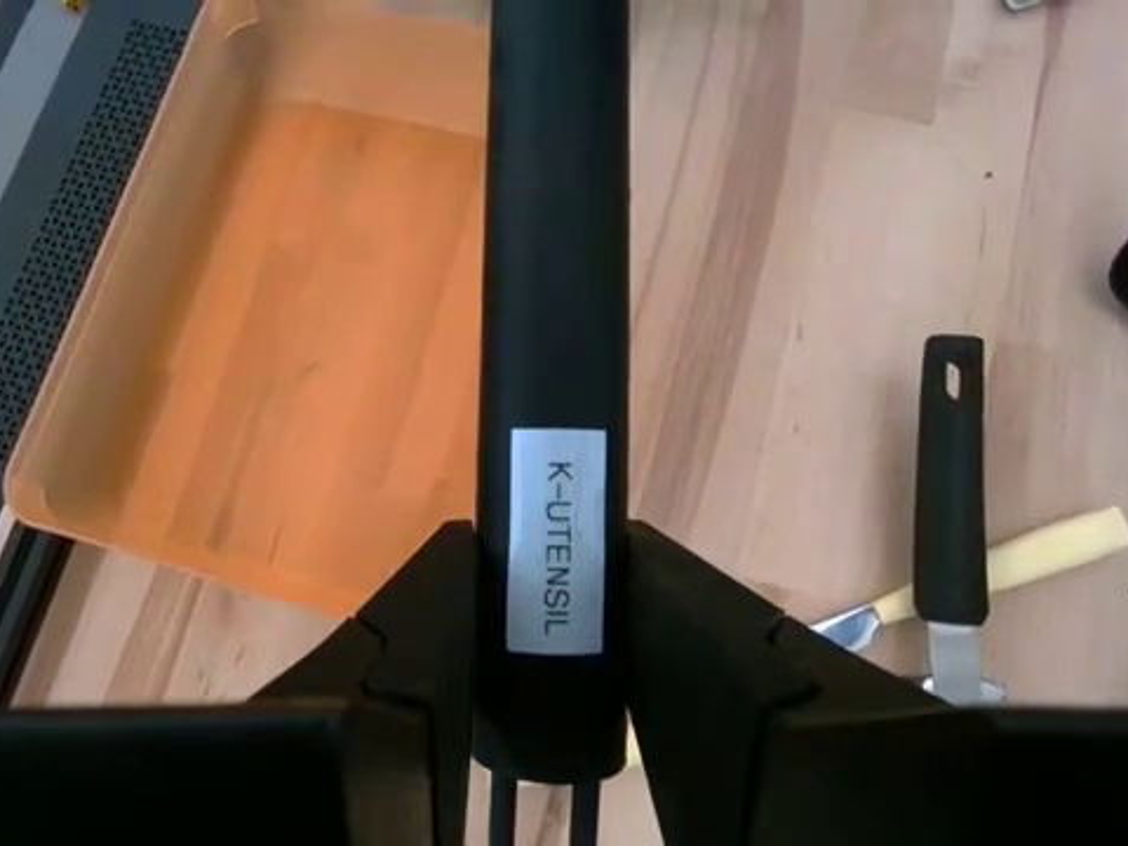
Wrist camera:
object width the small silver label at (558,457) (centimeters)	1.2
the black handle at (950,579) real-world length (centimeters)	11.7
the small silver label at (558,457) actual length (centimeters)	2.7
